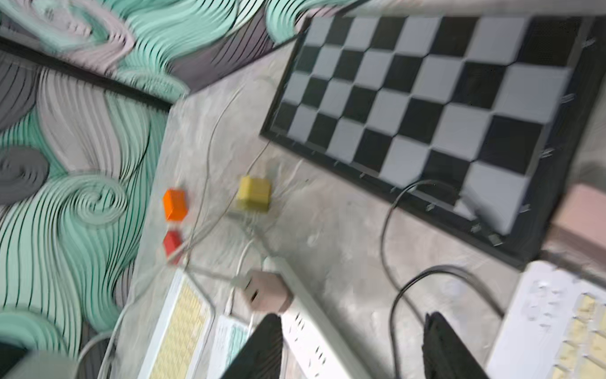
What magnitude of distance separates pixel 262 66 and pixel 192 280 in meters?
0.37

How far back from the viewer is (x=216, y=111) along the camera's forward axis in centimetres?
63.8

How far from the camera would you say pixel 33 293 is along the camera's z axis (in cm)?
71.5

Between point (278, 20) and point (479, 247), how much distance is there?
1.536ft

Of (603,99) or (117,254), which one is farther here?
(117,254)

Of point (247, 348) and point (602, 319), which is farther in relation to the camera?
point (602, 319)

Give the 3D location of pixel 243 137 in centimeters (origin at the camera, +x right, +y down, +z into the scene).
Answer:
(-10.0, -8.8, 54.1)

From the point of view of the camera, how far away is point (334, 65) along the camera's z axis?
0.36 metres

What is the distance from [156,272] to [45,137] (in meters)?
0.37

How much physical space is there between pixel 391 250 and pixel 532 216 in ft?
0.46

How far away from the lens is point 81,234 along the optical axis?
766 millimetres

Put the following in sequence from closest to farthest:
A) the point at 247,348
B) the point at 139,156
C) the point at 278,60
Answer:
the point at 247,348 → the point at 278,60 → the point at 139,156

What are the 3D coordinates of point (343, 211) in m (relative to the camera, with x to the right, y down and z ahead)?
(0.051, 0.023, 0.358)

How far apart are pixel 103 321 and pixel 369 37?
2.687 ft

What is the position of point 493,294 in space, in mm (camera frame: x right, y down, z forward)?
(157, 80, 234)

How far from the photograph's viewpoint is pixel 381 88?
0.30 metres

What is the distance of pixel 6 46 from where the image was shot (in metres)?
0.68

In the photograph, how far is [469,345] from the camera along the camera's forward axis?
243 mm

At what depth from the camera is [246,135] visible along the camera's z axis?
1.749 ft

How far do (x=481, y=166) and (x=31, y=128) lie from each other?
87.3cm

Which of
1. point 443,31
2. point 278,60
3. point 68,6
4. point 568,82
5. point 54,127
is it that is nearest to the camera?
point 568,82

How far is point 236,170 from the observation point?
0.54 meters

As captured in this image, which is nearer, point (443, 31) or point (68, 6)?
point (443, 31)
